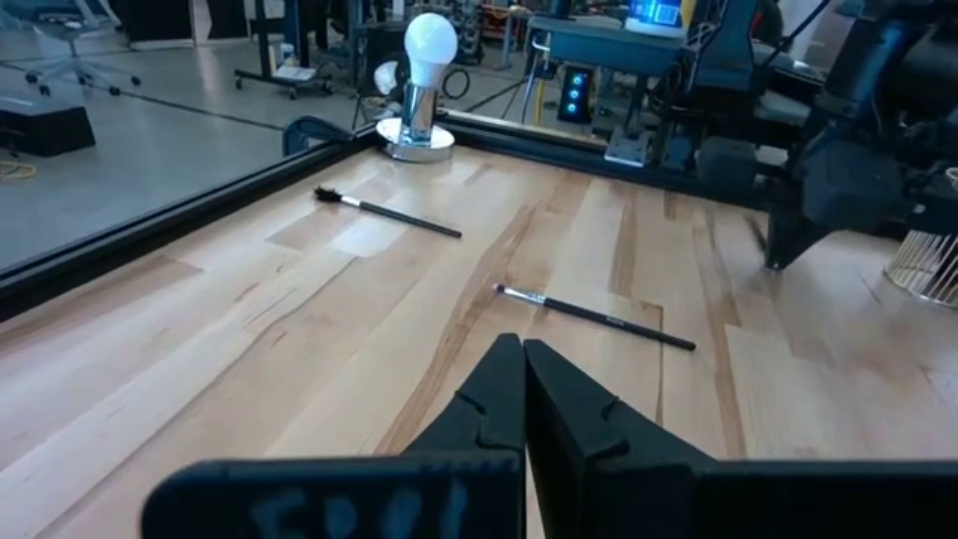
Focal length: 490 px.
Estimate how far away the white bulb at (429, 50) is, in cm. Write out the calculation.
Actual size ≈ 5.3 cm
Edge pixels: (407, 50), (455, 50)
Apparent size = 455 - 407 = 48 px
Depth = focal length * actual size / apparent size = 490 * 5.3 / 48 = 54.1 cm
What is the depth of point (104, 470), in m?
0.202
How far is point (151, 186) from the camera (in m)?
2.277
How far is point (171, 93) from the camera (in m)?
3.620
